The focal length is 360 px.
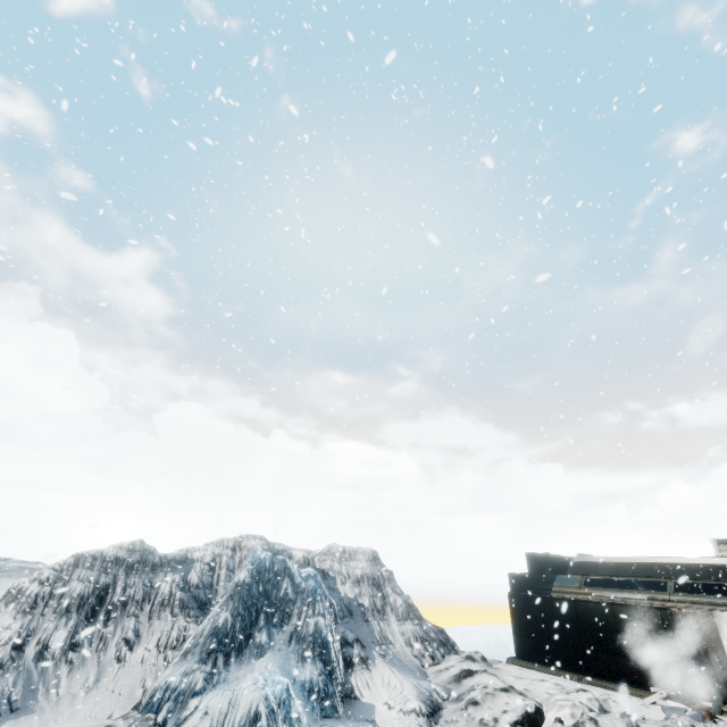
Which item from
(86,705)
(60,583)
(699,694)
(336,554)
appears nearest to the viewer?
(86,705)

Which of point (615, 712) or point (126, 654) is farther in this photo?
point (126, 654)

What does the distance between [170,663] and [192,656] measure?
2.79 feet

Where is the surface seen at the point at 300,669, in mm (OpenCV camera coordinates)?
(-2340, 11363, 13492)

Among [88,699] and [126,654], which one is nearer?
[88,699]

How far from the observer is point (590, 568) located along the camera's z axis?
18.6m

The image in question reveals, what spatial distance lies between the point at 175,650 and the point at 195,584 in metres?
3.28

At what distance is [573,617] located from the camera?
16406mm

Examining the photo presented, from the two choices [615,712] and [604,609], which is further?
[604,609]

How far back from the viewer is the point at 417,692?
1359cm

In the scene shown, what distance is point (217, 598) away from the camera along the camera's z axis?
58.6 feet

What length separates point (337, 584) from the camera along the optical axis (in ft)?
65.1

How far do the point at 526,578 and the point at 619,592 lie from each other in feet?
15.6

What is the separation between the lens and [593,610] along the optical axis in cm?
1585

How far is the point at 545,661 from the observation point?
1678cm

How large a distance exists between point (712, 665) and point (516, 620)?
25.7ft

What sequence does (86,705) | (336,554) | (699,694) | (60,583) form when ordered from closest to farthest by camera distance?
(86,705), (699,694), (60,583), (336,554)

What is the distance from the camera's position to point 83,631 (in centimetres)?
1398

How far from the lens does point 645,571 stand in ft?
54.5

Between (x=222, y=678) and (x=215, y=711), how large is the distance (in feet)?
9.07

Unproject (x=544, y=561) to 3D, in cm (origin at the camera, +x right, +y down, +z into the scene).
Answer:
(1042, 1140, 2091)

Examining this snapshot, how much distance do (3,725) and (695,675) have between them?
73.6 ft

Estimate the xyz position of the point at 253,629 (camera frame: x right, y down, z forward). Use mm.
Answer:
(-4446, 10803, 14742)
